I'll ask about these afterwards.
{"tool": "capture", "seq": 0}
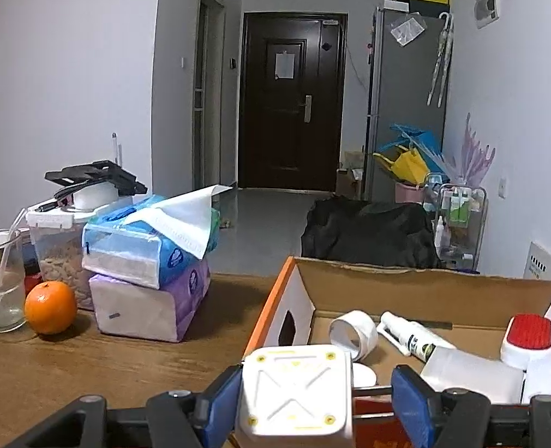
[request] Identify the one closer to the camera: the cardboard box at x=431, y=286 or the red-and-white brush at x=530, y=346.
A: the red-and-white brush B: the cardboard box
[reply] A
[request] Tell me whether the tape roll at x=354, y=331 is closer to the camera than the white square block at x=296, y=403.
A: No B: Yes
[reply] A
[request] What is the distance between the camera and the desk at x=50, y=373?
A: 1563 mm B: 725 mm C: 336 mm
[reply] C
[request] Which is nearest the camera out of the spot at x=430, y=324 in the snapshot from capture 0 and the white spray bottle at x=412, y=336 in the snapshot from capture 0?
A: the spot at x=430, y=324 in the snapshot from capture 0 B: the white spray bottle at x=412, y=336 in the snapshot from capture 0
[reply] B
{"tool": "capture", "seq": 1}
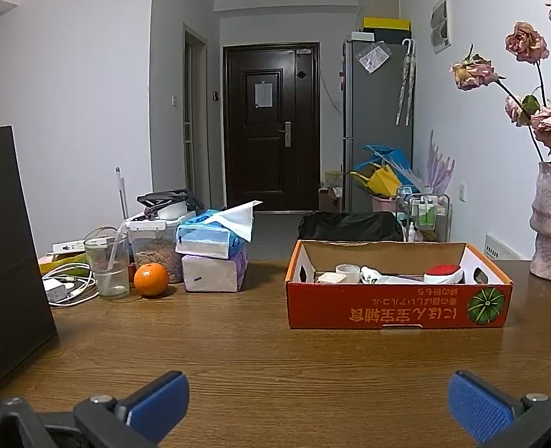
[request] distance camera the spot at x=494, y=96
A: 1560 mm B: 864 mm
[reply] A
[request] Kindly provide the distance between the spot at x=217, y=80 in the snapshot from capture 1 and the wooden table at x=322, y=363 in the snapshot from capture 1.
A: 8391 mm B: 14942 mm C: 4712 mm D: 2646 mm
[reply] C
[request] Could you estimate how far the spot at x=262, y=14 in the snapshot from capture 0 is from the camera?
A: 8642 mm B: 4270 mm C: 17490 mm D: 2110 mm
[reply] B
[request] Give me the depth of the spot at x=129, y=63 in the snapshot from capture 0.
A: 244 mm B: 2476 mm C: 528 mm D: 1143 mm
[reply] B
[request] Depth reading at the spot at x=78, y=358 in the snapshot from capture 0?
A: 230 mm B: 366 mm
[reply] B
